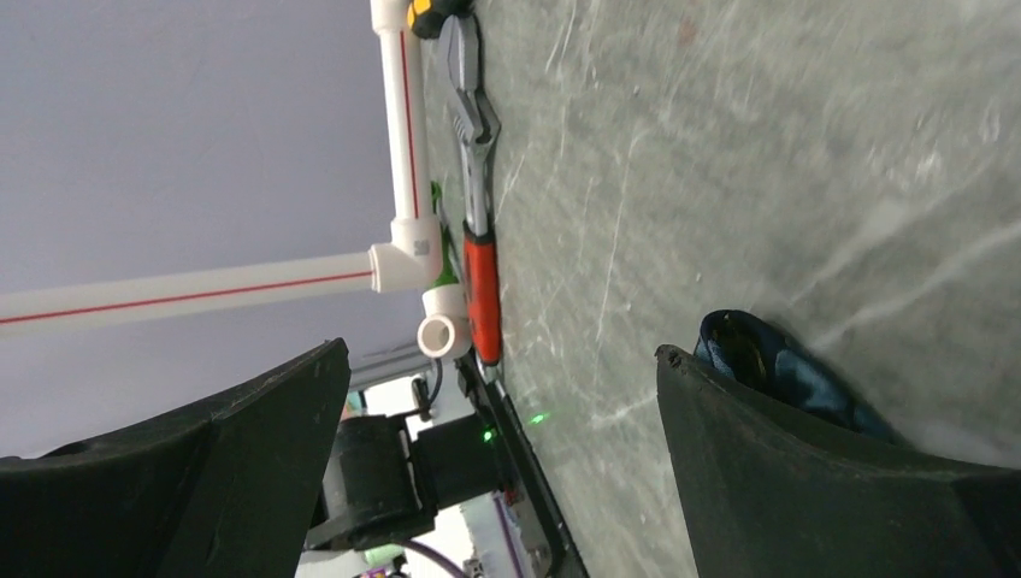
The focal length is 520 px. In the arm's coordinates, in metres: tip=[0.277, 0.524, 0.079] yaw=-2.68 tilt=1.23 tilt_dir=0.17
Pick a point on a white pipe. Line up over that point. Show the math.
White pipe: pixel (104, 304)
Spot straight below the gripper: (677, 308)
Offset right in the picture ~ -0.200 m
Offset up in the picture ~ -0.075 m
Picture right, in the arm's axes = (cos(yaw), sin(yaw)) = (cos(-2.68), sin(-2.68)) = (-0.895, -0.445)
Picture up, in the arm's axes = (-sin(yaw), cos(yaw)) = (0.445, -0.895)
Move = offset right * picture right + offset up * picture up = -0.200 * (-0.895, -0.445) + (-0.075) * (0.445, -0.895) = (0.146, 0.156) m
Goal = tip + move = (0.277, 0.524) + (0.146, 0.156) = (0.423, 0.680) m
Distance to move = sqrt(0.146**2 + 0.156**2) = 0.214 m
Lined up before moving (within 0.02 m)? 0.214 >= 0.02, so no
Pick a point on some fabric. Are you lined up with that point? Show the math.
Fabric: pixel (745, 348)
Spot straight below the gripper: (677, 308)
Offset right in the picture ~ 0.035 m
Offset up in the picture ~ 0.014 m, after correcting for the viewing angle (in raw pixels, the point is below the landing spot)
Picture right, in the arm's axes = (cos(yaw), sin(yaw)) = (cos(-2.68), sin(-2.68)) = (-0.895, -0.445)
Picture up, in the arm's axes = (-sin(yaw), cos(yaw)) = (0.445, -0.895)
Move = offset right * picture right + offset up * picture up = 0.035 * (-0.895, -0.445) + 0.014 * (0.445, -0.895) = (-0.025, -0.028) m
Goal = tip + move = (0.277, 0.524) + (-0.025, -0.028) = (0.252, 0.496) m
Distance to move = sqrt((-0.025)**2 + (-0.028)**2) = 0.038 m
Lined up (within 0.02 m)? 0.038 >= 0.02, so no
